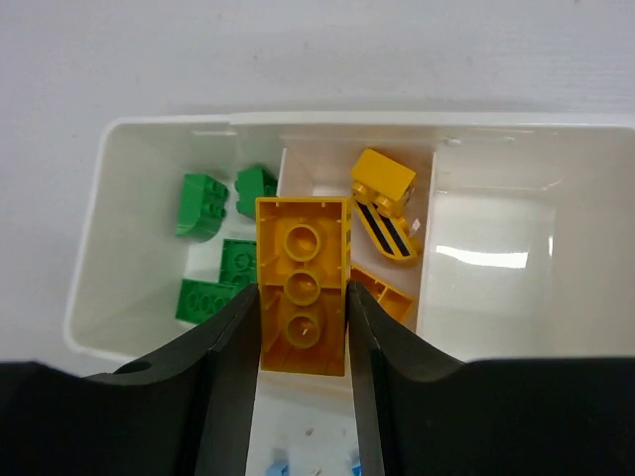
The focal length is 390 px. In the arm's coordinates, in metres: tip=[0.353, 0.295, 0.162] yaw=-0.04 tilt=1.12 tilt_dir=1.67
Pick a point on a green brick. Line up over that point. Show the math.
Green brick: pixel (203, 195)
Spot straight below the gripper: (305, 291)
Offset right in the image ~ -0.107 m
Offset up in the image ~ 0.081 m
Image right, in the arm's axes = (cos(yaw), sin(yaw)) = (cos(-0.04), sin(-0.04)) = (0.999, -0.040)
Image up, in the arm's axes = (-sin(yaw), cos(yaw)) = (0.040, 0.999)
Move = offset right * image right + offset up * image up = -0.107 * (0.999, -0.040) + 0.081 * (0.040, 0.999) = (-0.104, 0.085) m
New position = tip + move = (0.353, 0.295) + (-0.104, 0.085) = (0.249, 0.380) m
Distance to move = sqrt((-0.104)**2 + 0.085**2) = 0.134 m
Lined up before moving (within 0.02 m)? 0.134 >= 0.02, so no
